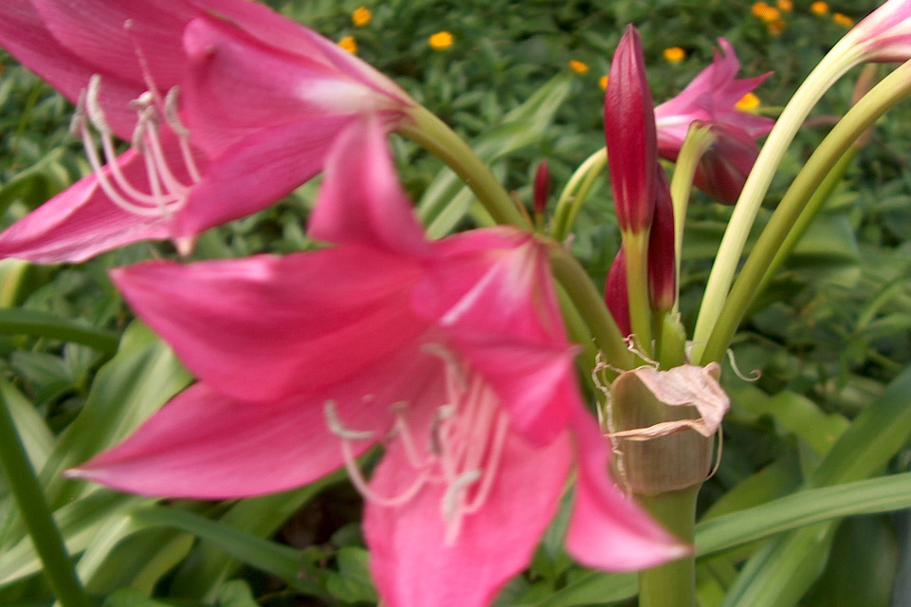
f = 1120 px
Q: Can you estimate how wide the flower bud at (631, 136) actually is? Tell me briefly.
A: I'd estimate 1.3 centimeters.
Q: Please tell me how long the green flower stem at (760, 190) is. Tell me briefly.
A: around 10.7 centimeters
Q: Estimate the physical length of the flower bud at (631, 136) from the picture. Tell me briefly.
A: It's about 5.7 centimeters long.
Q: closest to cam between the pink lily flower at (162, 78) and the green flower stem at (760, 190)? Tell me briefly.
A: the pink lily flower
